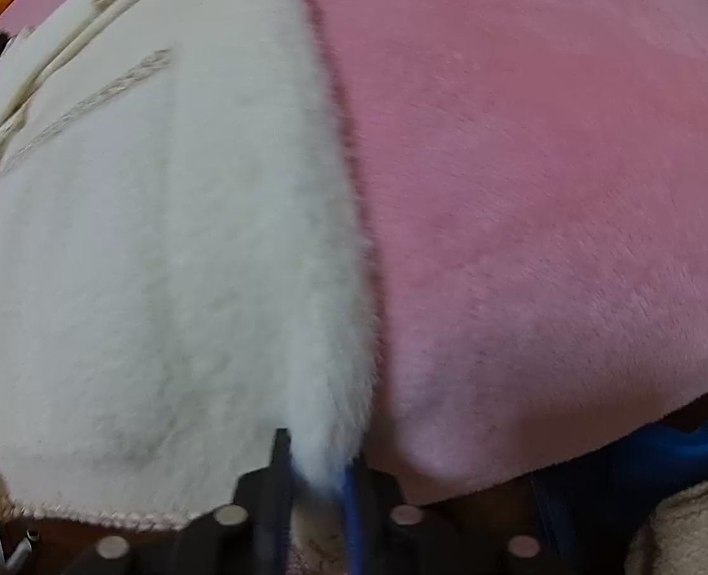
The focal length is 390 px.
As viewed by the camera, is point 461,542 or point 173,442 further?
point 173,442

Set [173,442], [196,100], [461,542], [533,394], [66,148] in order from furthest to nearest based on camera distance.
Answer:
[66,148] > [196,100] > [173,442] > [533,394] > [461,542]

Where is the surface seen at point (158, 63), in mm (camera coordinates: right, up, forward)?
(-96, 121, 157)

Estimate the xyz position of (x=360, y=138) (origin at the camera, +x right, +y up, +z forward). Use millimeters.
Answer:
(3, 48, 116)

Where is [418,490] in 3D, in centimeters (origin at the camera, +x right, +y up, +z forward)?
(1.9, -5.7, 9.7)

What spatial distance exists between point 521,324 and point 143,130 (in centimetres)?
16.3

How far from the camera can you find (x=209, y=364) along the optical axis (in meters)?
0.115

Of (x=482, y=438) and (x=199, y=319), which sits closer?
(x=482, y=438)

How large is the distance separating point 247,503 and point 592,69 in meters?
0.180

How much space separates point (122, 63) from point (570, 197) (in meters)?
0.243

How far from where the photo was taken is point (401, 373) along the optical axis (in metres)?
0.097

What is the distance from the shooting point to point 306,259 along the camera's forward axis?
0.107 meters

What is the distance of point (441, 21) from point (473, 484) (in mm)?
167

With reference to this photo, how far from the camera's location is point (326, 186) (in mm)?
111

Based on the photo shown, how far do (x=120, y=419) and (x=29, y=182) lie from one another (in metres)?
0.162

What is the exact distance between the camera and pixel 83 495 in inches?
4.89

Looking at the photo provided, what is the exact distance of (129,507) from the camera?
11.9cm

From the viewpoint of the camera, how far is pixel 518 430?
0.303 feet

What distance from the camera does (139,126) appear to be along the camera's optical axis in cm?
14.2

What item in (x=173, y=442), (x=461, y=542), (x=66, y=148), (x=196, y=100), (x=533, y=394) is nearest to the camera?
(x=461, y=542)

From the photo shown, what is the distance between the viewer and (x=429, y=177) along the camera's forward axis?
108mm

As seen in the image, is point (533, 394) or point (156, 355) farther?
point (156, 355)

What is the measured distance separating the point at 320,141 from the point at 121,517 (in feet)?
0.546
